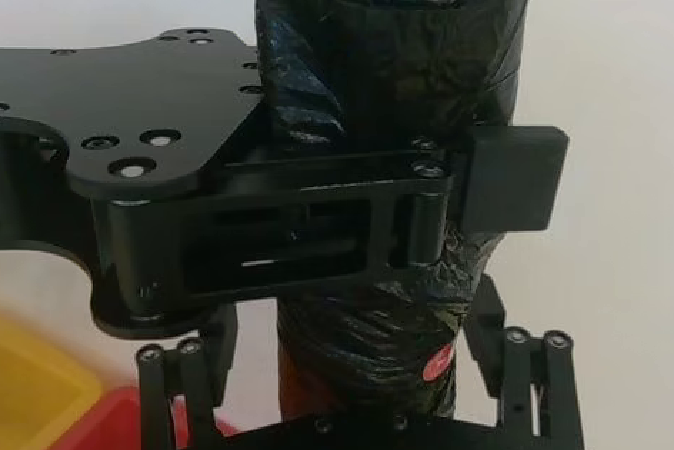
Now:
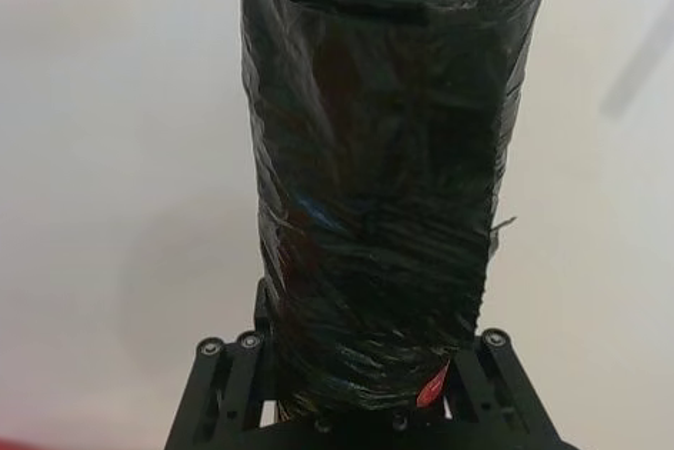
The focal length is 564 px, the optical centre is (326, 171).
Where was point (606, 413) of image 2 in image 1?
out of view
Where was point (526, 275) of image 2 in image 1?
out of view
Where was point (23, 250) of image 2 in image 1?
hidden
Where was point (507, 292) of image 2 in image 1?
out of view
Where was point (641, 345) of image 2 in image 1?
out of view
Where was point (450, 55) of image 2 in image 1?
on the gripper
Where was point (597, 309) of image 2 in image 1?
out of view
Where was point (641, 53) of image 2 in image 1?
out of view
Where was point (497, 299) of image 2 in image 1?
out of view
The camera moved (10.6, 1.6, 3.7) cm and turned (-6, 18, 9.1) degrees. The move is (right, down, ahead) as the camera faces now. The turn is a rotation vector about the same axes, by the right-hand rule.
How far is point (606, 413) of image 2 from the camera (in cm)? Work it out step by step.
In image 1: out of view, so can't triangulate
Depth ≈ 27.6 cm
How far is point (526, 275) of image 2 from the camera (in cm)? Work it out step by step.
In image 1: out of view, so can't triangulate
Depth ≈ 24.4 cm
